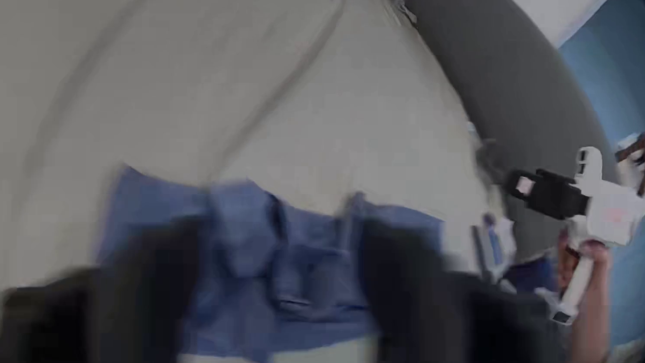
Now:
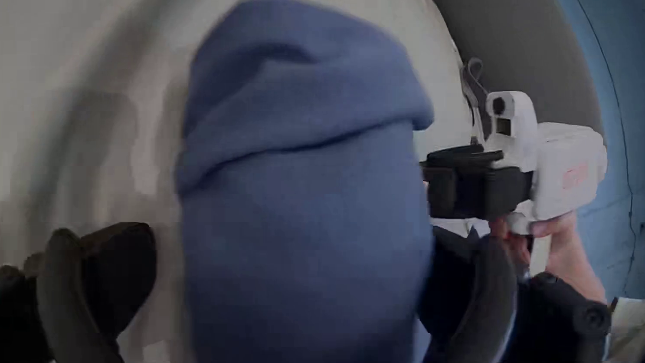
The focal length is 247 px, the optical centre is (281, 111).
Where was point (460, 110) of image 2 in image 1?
[468, 191]
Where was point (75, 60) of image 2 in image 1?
[198, 192]
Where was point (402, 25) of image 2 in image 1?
[405, 132]
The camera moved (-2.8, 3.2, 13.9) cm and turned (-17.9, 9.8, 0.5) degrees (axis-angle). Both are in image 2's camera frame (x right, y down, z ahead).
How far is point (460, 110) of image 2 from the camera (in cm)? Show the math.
In image 1: (468, 191)
Lens distortion: too large to triangulate
Estimated depth ≈ 50.3 cm
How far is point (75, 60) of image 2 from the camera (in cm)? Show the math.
In image 1: (198, 192)
Lens distortion: too large to triangulate
Estimated depth ≈ 8.3 cm
